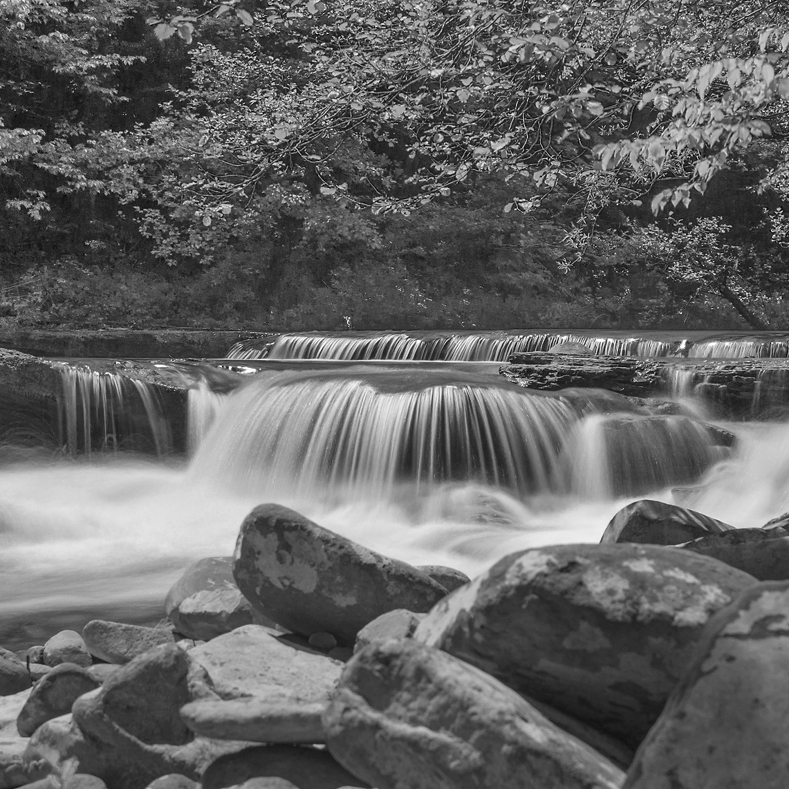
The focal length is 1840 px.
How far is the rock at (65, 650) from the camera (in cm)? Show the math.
Edges: (43, 655), (91, 655)
Real span ≈ 19.0 cm
Apparent span = 91 - 43 = 48 px
Distance = focal length · real span / apparent span = 1840 · 19.0 / 48 = 728.3 cm
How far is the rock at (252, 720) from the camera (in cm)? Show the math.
Edges: (180, 716), (322, 718)
Real span ≈ 31.5 cm
Apparent span = √((322 - 180)² + (718 - 716)²) = 142 px
Distance = focal length · real span / apparent span = 1840 · 31.5 / 142 = 408.2 cm
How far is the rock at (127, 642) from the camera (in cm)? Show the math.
Edges: (80, 634), (174, 641)
Real span ≈ 25.9 cm
Apparent span = √((174 - 80)² + (641 - 634)²) = 94 px
Distance = focal length · real span / apparent span = 1840 · 25.9 / 94 = 507.0 cm
